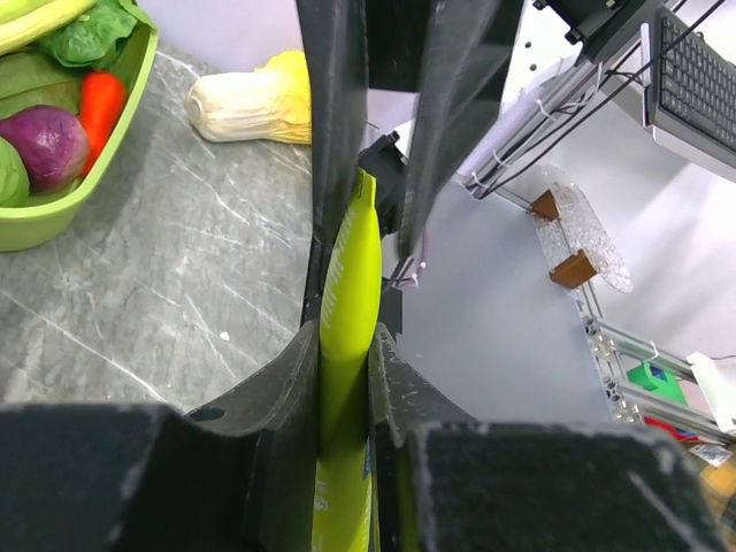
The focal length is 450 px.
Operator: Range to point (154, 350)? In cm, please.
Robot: 38.5 cm
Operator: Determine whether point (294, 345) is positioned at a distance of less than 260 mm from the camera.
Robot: Yes
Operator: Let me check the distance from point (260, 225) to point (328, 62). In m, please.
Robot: 0.421 m
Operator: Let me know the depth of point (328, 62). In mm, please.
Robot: 120 mm
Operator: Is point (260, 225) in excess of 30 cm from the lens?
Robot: Yes
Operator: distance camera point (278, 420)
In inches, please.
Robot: 2.8 in
